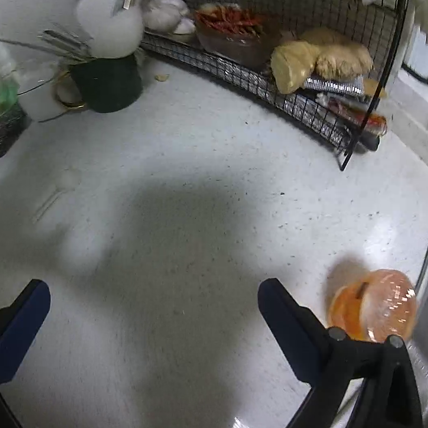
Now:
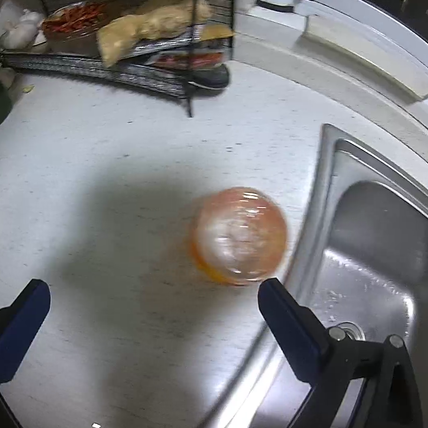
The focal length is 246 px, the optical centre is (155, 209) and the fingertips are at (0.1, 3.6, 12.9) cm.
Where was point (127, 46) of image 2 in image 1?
[306, 77]
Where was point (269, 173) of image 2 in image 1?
[396, 250]
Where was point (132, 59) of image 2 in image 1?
[302, 90]
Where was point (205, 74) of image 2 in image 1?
[367, 135]
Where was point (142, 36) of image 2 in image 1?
[317, 71]
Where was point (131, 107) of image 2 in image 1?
[285, 139]
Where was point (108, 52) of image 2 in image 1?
[293, 79]
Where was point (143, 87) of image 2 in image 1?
[302, 122]
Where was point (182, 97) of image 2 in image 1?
[339, 147]
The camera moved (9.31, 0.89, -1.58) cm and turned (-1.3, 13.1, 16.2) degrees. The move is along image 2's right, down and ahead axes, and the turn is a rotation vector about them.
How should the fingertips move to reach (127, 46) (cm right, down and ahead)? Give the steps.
In image 1: (306, 77)
Lens distortion: too large to triangulate
Depth by eye ≈ 23.9 cm
Right of the camera ≈ -3.2 cm
Down from the camera ≈ -19.1 cm
Offset = (right, down, depth) − fingertips = (-3.2, -19.1, 23.9) − (0.1, 3.6, 12.9) = (-3.3, -22.7, 11.0) cm
Is that point where the fingertips would close? no
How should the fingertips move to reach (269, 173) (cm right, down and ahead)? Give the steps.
In image 1: (396, 250)
Lens distortion: too large to triangulate
Depth by eye ≈ 22.5 cm
Right of the camera ≈ 11.4 cm
Down from the camera ≈ -3.6 cm
Offset = (right, down, depth) − fingertips = (11.4, -3.6, 22.5) − (0.1, 3.6, 12.9) = (11.3, -7.2, 9.6) cm
Is that point where the fingertips would close? no
